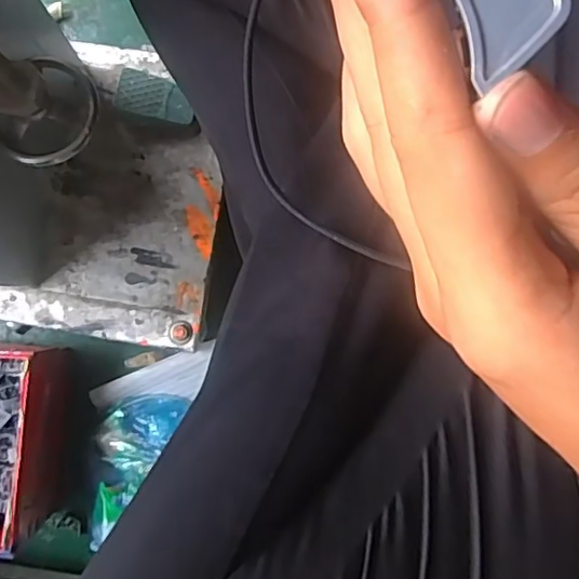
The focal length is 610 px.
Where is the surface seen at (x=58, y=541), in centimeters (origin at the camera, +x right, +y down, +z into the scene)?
(-33.1, 34.7, 91.3)

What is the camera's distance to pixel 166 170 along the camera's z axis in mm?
838

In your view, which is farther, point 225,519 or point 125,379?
point 125,379

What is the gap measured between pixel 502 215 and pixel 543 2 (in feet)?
0.131

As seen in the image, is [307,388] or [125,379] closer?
[307,388]

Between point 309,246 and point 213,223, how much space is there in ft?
1.582

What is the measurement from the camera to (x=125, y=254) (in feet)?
2.706

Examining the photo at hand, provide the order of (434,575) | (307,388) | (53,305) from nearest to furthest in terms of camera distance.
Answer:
1. (434,575)
2. (307,388)
3. (53,305)

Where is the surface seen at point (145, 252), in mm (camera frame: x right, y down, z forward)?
(-202, -55, 831)

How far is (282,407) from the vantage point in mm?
339

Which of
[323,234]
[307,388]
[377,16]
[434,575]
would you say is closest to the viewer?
[377,16]

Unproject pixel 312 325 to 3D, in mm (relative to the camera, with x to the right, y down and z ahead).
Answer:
(12, 18, 363)

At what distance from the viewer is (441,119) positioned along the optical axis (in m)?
0.111

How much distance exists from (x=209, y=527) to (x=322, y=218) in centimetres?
19.5

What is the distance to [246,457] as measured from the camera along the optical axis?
1.068 feet

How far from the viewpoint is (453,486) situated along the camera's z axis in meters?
0.318

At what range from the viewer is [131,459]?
89.0 cm

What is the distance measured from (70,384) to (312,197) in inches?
25.42

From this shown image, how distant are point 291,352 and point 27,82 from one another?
28.1 cm

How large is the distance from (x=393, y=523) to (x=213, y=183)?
62.7cm

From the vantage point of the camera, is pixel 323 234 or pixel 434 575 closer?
pixel 434 575

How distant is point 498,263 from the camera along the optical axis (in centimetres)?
11.9

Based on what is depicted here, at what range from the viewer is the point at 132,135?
2.697 feet
